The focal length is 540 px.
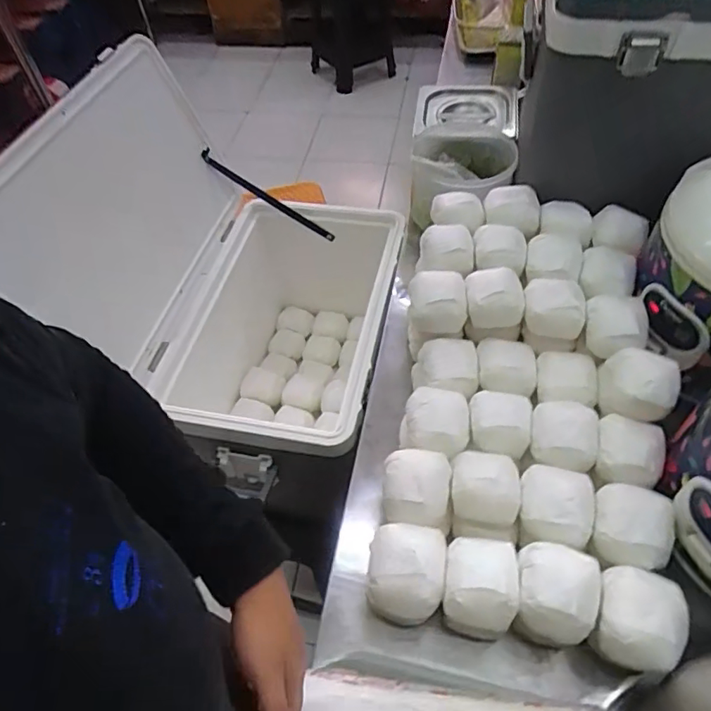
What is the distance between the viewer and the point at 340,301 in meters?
1.20

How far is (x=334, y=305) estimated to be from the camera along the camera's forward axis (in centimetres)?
121.4

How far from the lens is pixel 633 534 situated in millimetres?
522

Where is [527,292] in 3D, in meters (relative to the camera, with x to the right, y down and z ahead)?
(0.213, -0.078, 0.667)

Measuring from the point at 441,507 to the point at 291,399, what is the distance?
1.724 feet

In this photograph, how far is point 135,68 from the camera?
2.937 feet

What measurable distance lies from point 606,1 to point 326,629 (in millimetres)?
743

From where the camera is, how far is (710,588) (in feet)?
1.75

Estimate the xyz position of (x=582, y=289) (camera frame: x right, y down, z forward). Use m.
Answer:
(0.293, -0.085, 0.695)

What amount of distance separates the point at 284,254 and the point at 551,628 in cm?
86.5

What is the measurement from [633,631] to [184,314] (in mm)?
769

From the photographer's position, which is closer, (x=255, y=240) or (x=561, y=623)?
(x=561, y=623)

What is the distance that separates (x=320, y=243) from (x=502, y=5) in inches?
31.07

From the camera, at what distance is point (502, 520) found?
1.823 ft

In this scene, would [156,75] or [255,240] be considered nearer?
[156,75]

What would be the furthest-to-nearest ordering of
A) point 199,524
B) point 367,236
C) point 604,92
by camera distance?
point 367,236 → point 604,92 → point 199,524

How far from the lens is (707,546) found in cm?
52.2

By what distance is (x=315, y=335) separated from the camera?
119.6 centimetres

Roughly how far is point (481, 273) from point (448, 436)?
0.22m

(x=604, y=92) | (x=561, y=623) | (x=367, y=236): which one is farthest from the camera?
(x=367, y=236)

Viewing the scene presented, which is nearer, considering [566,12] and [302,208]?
[566,12]

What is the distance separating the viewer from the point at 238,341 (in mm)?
1214

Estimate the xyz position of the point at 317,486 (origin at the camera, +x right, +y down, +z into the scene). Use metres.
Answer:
(-0.067, 0.229, 0.945)
